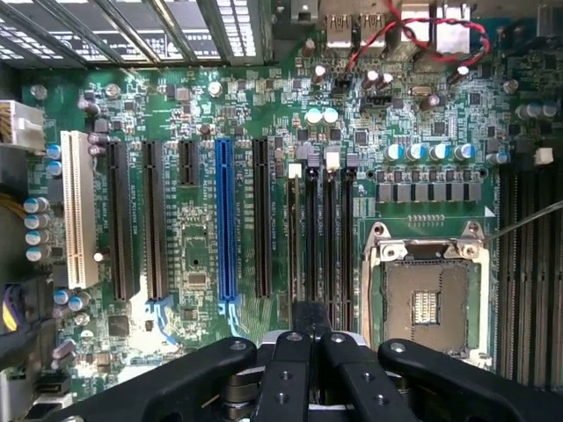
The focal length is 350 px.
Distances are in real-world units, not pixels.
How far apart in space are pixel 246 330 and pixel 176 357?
4.6 cm

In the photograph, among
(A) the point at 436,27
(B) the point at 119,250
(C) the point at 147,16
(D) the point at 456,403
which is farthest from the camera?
(B) the point at 119,250

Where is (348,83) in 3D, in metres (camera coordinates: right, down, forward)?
(0.037, -0.071, 0.186)

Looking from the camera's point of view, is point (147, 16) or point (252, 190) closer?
point (147, 16)

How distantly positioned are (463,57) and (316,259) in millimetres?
133

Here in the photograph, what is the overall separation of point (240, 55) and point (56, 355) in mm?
197

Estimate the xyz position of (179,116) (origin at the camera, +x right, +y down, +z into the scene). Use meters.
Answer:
(-0.059, -0.057, 0.200)

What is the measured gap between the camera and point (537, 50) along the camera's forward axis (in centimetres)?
20.1

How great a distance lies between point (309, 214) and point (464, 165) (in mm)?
97

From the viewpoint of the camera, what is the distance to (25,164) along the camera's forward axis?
0.20m

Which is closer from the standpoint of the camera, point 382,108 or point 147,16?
point 147,16

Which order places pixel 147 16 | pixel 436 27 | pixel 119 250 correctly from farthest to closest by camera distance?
pixel 119 250 > pixel 436 27 > pixel 147 16

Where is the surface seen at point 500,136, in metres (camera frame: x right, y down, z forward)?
(0.129, -0.046, 0.202)

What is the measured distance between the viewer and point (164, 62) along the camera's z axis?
0.20 metres

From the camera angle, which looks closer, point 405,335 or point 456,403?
point 456,403

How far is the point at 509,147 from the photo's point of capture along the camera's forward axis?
20.3cm

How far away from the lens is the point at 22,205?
0.20 m

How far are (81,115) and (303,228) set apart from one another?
0.14 meters

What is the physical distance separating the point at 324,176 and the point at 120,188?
117 mm

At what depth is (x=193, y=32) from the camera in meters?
0.16

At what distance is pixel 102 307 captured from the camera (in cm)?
20.5

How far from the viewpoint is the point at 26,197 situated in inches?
7.84

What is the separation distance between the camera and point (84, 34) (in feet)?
0.52
